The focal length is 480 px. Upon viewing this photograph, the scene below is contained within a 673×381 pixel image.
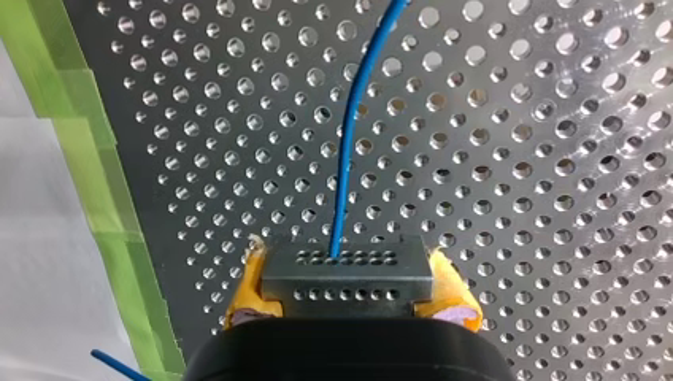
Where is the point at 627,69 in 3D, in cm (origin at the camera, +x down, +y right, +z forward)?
(-6.1, 13.1, 21.6)

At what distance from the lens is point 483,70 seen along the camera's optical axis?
0.230 meters

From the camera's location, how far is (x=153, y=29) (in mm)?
257

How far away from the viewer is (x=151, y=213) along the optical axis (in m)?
0.314

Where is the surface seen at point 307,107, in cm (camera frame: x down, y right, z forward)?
(-5.2, -1.7, 25.8)

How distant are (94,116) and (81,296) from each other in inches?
6.16

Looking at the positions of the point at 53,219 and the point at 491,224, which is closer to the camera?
the point at 491,224

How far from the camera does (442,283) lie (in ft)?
0.389

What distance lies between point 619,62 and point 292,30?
0.505 feet

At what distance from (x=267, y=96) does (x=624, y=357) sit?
10.15 inches

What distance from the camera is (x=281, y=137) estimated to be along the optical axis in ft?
0.883

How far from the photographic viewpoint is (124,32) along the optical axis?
0.859ft

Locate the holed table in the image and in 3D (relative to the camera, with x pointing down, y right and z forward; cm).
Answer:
(554, 159), at (-2.2, 10.9, 24.2)

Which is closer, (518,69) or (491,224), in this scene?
(518,69)

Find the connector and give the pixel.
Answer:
(346, 269)

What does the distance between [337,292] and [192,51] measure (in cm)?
19.3

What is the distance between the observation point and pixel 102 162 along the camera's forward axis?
0.998 feet

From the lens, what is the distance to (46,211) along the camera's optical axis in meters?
0.339

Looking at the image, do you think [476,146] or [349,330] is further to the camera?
[476,146]
